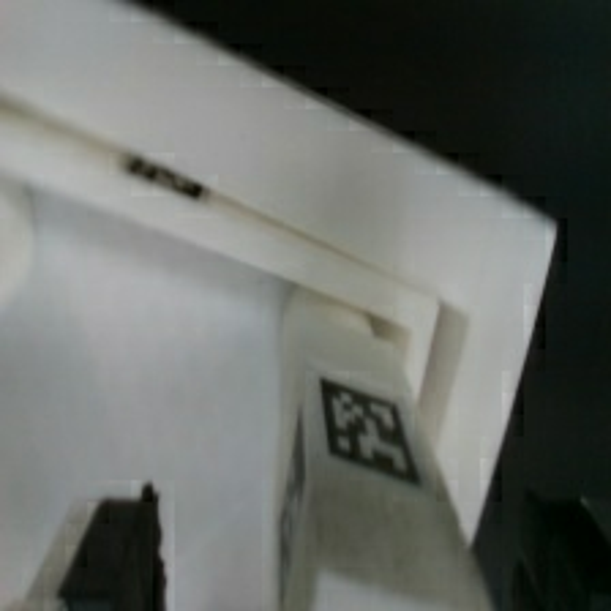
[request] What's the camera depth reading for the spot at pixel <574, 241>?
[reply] 16.1 cm
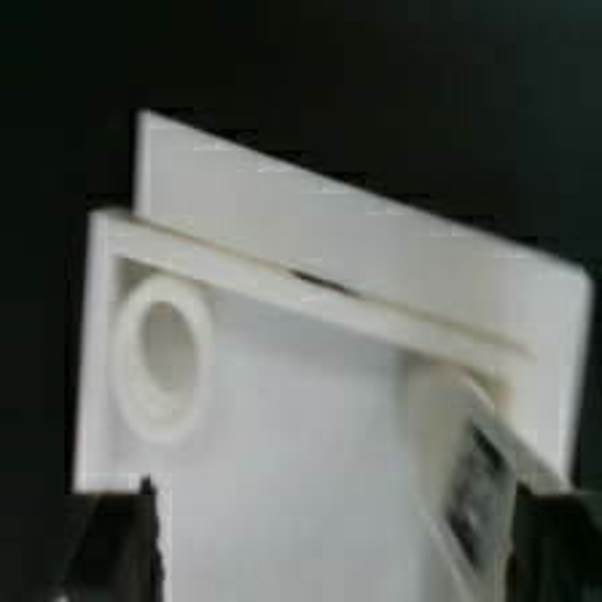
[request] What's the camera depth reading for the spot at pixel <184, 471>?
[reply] 17.6 cm
